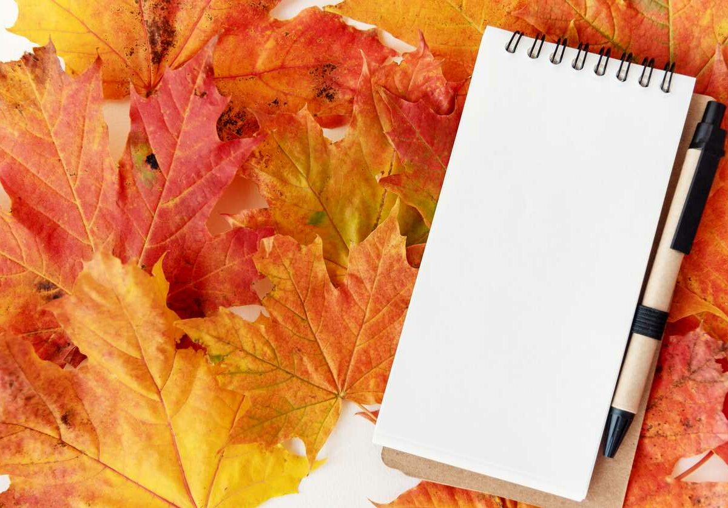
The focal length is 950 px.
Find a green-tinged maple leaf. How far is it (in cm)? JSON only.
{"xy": [312, 336], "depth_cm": 35.7}
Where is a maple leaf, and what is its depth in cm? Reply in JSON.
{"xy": [185, 191], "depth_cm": 36.1}
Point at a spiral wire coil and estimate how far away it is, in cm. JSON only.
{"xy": [600, 63], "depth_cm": 35.4}
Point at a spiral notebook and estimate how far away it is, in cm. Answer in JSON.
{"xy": [534, 263], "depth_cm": 35.2}
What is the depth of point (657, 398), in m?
0.35
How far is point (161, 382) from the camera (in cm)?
35.1
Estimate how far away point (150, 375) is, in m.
0.35
